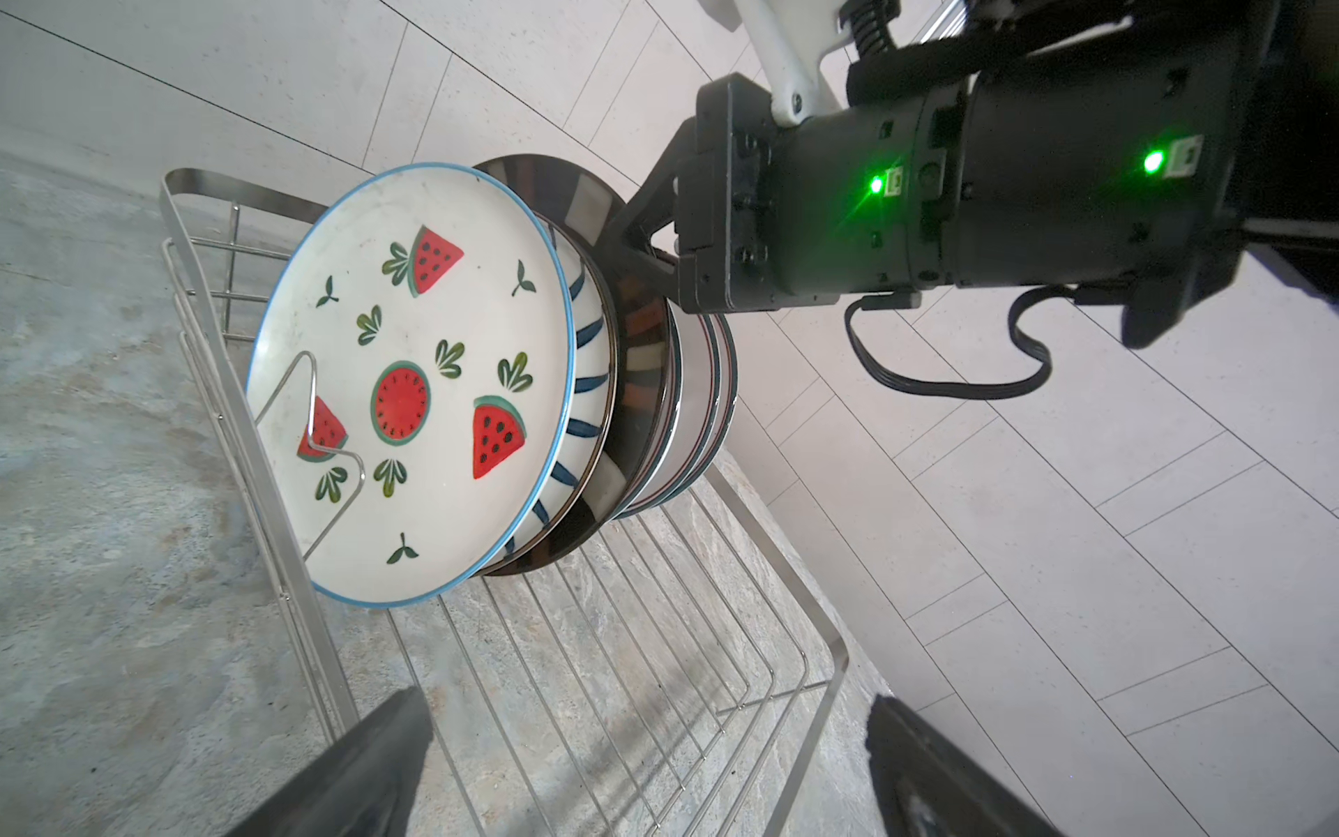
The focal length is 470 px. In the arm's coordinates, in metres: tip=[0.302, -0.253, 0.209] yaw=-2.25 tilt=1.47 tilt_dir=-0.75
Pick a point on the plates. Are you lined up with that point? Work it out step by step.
Plates: pixel (406, 376)
Where the gripper would land if lowered straight down: below the image
Error right in the image ≈ -0.091 m
Error up in the image ≈ 0.173 m
Image right, in the arm's axes = (cos(yaw), sin(yaw)) = (cos(-2.25), sin(-2.25)) = (-0.628, -0.778)
Image up, in the arm's axes = (-sin(yaw), cos(yaw)) = (0.778, -0.628)
Move = error right × image right + error up × image up = -0.091 × (-0.628, -0.778) + 0.173 × (0.778, -0.628) = (0.192, -0.038) m
Target = tip + move = (0.302, -0.253) + (0.192, -0.038) = (0.494, -0.291) m
Length of the move = √(0.192² + (-0.038)²) = 0.196 m
Lined up (within 0.02 m)? 0.196 ≥ 0.02, so no
